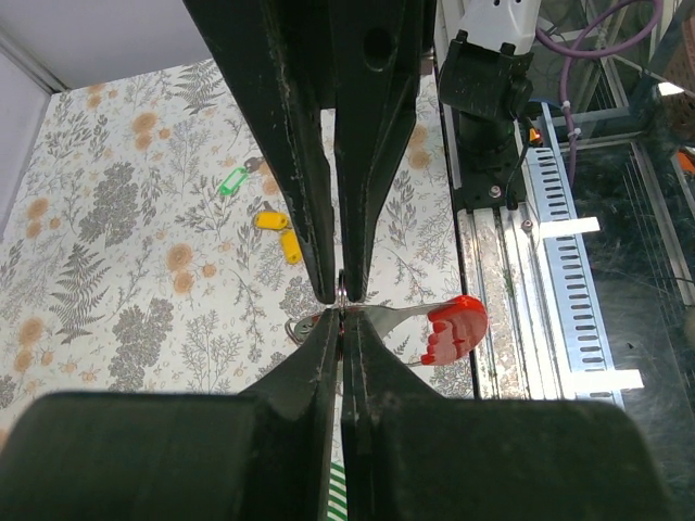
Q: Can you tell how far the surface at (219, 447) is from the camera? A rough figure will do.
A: Roughly 3 centimeters.
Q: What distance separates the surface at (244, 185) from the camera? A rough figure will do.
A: 60 centimeters, roughly.
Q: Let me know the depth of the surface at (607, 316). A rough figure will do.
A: Roughly 43 centimeters.
